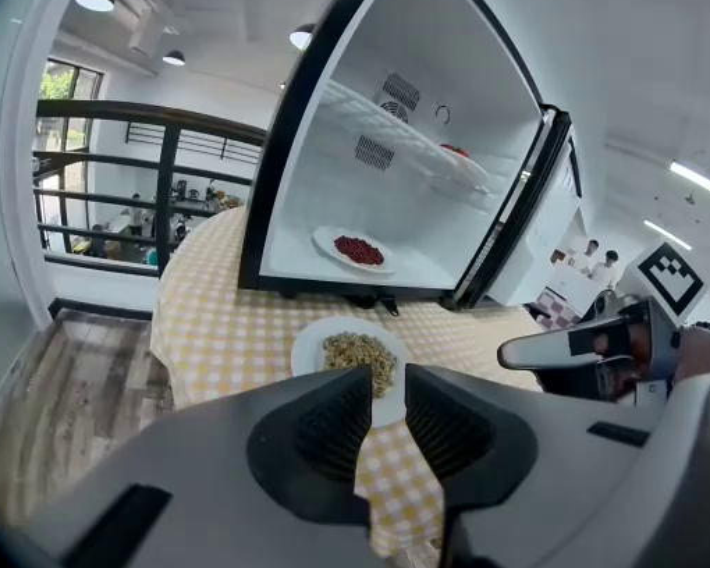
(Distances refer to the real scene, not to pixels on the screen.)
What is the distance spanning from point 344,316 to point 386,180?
1.079 ft

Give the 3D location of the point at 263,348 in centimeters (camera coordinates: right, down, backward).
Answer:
(-10.2, 7.3, -22.9)

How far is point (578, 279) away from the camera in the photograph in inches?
43.17

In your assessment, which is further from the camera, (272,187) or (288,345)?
(288,345)

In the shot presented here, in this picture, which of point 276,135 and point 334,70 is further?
point 334,70

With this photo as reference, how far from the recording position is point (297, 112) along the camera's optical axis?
150 millimetres

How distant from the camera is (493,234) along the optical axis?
0.368 meters

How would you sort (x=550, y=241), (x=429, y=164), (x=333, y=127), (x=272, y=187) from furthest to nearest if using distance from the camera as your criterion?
(x=550, y=241)
(x=429, y=164)
(x=333, y=127)
(x=272, y=187)

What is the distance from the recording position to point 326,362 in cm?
23.2

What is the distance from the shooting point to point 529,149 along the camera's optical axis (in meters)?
0.274

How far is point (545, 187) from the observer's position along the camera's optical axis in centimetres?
27.8

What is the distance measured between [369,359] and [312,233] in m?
0.230

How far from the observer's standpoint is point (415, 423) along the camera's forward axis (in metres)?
0.098

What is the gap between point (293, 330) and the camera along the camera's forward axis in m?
0.266

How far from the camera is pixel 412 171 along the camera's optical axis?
45.3 centimetres

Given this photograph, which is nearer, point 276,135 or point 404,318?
point 276,135

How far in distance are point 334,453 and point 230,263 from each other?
0.329 m

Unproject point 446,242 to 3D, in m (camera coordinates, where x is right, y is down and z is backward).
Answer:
(0.207, -0.092, -0.443)

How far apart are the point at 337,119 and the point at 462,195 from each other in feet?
1.006

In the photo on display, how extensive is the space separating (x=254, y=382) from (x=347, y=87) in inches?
18.48

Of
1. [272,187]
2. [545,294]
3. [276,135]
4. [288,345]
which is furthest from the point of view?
[545,294]

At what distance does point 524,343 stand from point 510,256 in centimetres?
30.4

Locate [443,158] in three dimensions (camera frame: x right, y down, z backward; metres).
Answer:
(0.133, -0.196, -0.272)
